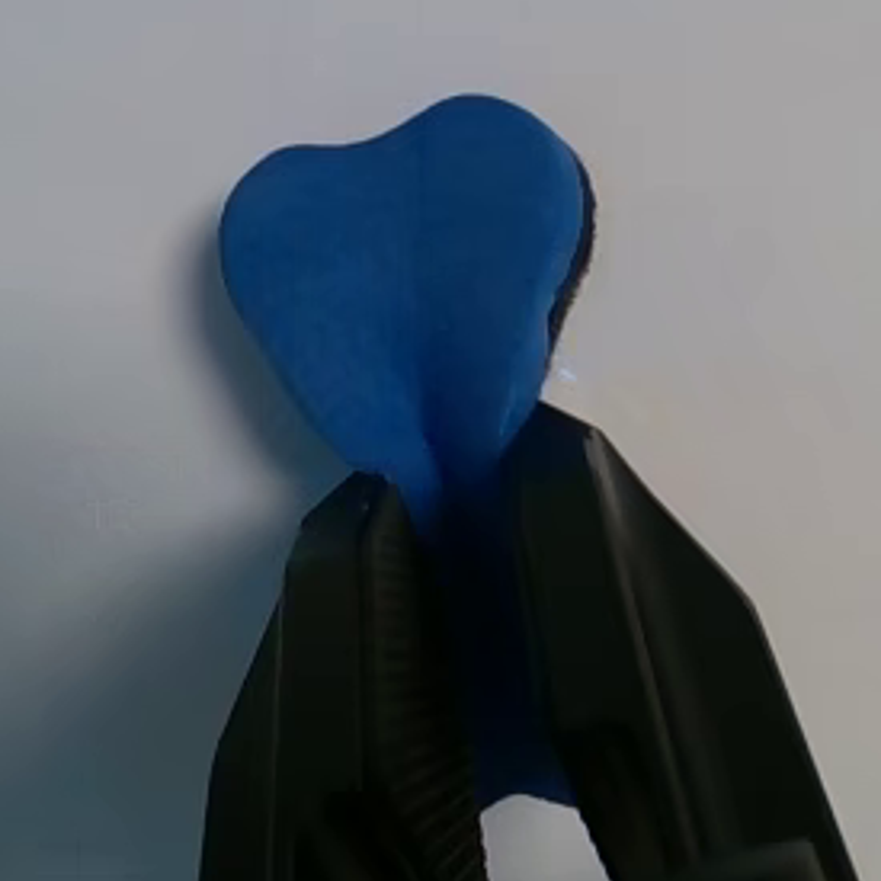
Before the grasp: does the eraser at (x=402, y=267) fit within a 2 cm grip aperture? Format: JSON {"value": false}
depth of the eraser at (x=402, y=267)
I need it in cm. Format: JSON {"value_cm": 13.0}
